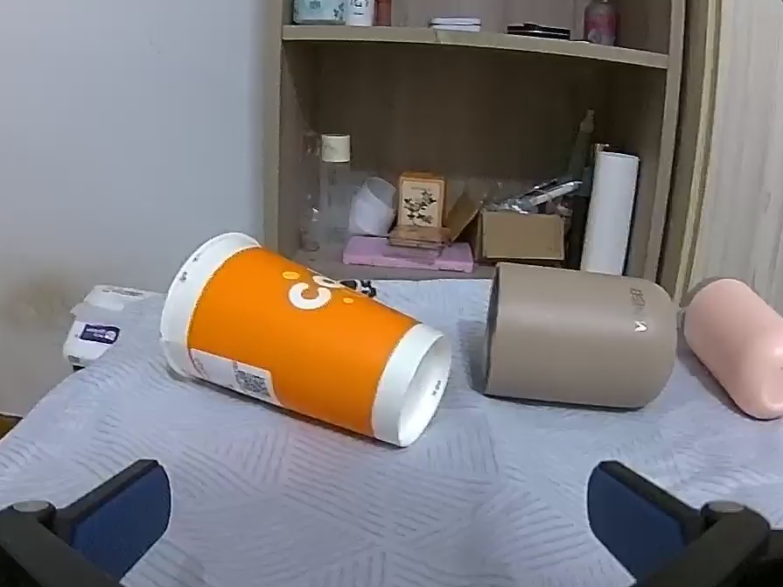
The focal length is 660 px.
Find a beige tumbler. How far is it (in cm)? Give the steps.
Pixel: (565, 337)
Edge pixels: (573, 403), (588, 273)
Apparent span = √((588 - 573)² + (403 - 273)²) = 131 px
Real span ≈ 7.3 cm
Distance = focal length · real span / apparent span = 660 · 7.3 / 131 = 36.8 cm
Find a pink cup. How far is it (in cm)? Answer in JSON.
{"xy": [750, 348], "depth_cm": 34.6}
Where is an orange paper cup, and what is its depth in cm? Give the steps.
Pixel: (249, 321)
Edge pixels: (171, 283), (433, 414)
Apparent span = √((433 - 171)² + (414 - 283)²) = 293 px
Real span ≈ 15.5 cm
Distance = focal length · real span / apparent span = 660 · 15.5 / 293 = 34.9 cm
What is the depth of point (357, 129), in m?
1.013
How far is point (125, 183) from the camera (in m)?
1.175
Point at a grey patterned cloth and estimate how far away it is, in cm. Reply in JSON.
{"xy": [303, 530], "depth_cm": 25.9}
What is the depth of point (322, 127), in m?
1.011
